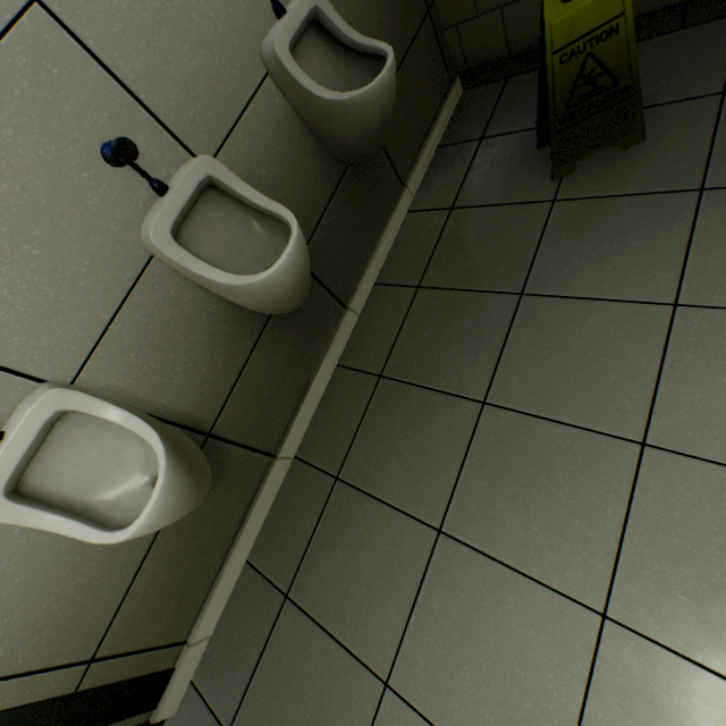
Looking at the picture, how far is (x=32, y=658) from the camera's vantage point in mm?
1092

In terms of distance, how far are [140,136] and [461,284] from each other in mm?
1319

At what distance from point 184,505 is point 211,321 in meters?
0.63

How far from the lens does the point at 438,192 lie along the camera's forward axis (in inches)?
80.9

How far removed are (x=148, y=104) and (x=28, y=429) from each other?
3.13ft

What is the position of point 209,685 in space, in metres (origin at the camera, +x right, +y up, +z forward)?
(-0.63, -1.32, 1.49)

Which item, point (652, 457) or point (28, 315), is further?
point (652, 457)

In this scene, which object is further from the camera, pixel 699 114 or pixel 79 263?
pixel 699 114

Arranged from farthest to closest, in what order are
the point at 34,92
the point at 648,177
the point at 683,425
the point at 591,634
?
the point at 648,177
the point at 683,425
the point at 591,634
the point at 34,92

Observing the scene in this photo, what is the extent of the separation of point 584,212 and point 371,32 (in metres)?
1.27

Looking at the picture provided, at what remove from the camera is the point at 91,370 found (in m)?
1.07

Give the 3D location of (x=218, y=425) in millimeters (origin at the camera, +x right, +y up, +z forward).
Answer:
(-572, -249, 1437)

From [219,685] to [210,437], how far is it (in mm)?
1013

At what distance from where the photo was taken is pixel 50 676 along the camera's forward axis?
1139mm

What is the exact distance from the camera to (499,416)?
1362 mm

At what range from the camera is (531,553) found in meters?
1.14

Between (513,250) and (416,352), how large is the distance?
24.9 inches

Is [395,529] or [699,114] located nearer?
[395,529]

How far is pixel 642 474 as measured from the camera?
108 centimetres

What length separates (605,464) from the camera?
114 cm

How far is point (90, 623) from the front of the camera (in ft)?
3.94

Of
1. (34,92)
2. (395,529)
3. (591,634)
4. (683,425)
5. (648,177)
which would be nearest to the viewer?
(34,92)

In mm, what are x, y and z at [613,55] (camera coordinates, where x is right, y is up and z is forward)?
(920, 1133, 1335)
